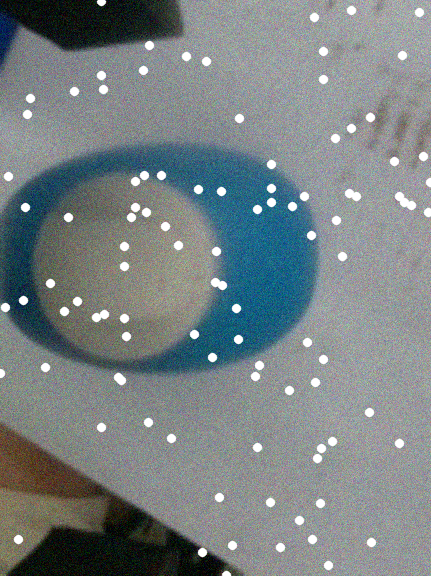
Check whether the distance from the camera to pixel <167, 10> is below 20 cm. yes
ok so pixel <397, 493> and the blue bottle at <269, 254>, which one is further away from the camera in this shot pixel <397, 493>
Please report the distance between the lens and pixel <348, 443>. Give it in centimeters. 29.3 cm
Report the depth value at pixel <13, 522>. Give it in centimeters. 38.4 cm
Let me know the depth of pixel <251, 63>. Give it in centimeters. 27.0 cm
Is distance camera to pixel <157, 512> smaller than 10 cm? no
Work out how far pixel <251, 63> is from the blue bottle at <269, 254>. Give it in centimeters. 19.1 cm
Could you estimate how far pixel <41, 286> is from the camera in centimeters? 10.1 cm
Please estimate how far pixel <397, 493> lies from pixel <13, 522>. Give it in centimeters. 25.8 cm
